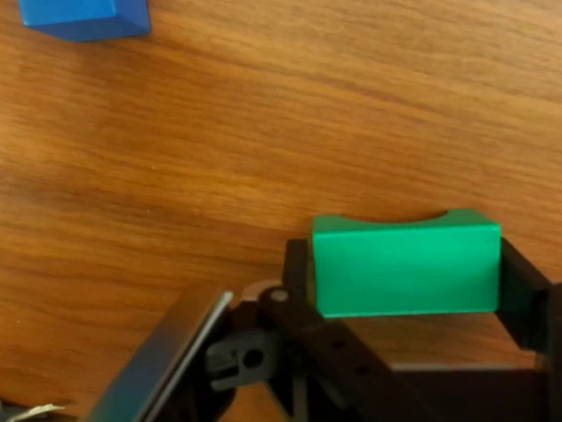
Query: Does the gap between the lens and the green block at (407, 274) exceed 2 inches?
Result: Yes
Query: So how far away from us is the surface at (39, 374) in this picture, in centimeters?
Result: 19.8 centimeters
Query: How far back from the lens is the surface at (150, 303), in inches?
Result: 7.4 inches
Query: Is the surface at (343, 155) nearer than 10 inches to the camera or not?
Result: Yes
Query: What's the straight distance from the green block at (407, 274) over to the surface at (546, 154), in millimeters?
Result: 72 millimeters
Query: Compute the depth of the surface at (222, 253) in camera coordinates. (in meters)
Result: 0.181 meters
